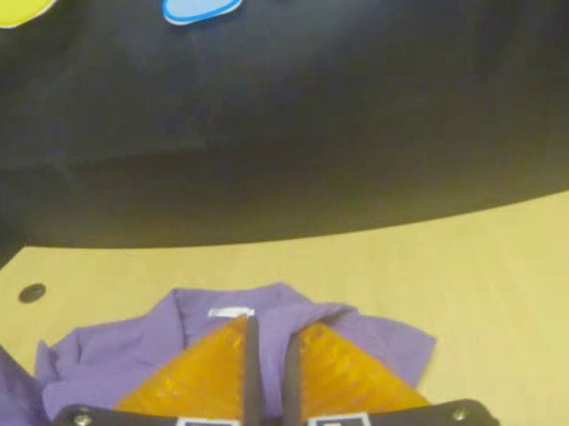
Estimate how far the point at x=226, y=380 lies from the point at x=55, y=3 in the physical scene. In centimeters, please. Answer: ~59.1 centimeters.
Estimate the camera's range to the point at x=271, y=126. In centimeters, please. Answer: ~47.6 centimeters.
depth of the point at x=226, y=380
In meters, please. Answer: ~0.105 meters.
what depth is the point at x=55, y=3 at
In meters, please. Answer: ~0.428 meters.
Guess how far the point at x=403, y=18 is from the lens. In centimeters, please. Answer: ~37.1 centimeters.
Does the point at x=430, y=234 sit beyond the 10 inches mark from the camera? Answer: Yes.
